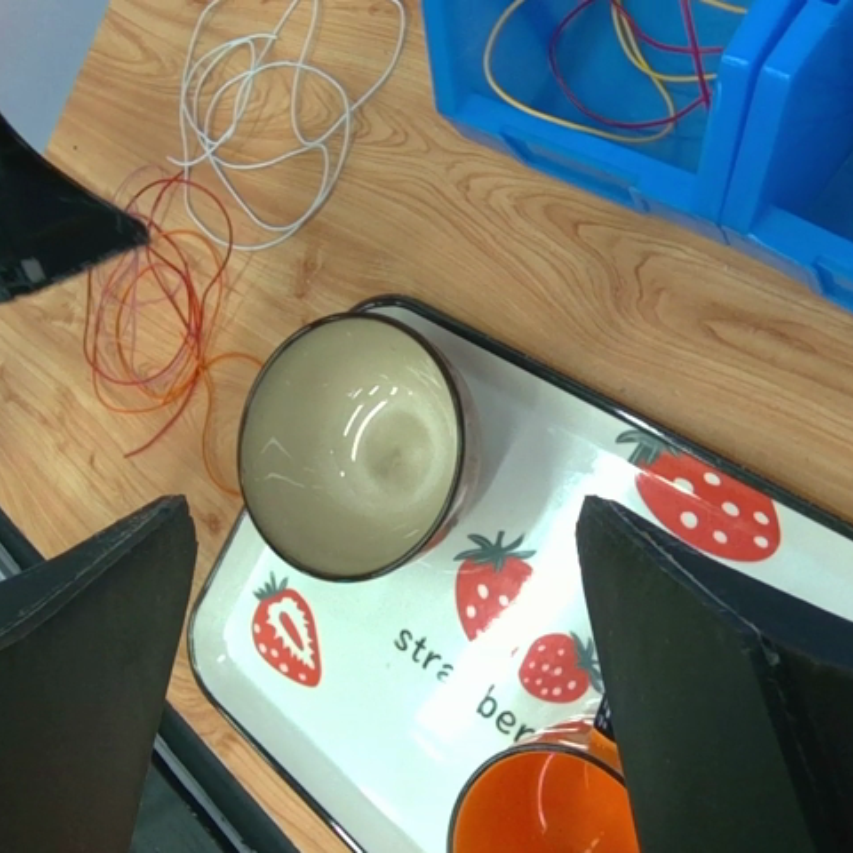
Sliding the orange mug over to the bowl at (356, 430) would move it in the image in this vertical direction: up.
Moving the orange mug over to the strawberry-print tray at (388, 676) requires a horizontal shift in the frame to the left.
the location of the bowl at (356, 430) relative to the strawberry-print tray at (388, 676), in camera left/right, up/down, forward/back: 1.8 cm left, 13.2 cm up and 0.8 cm forward
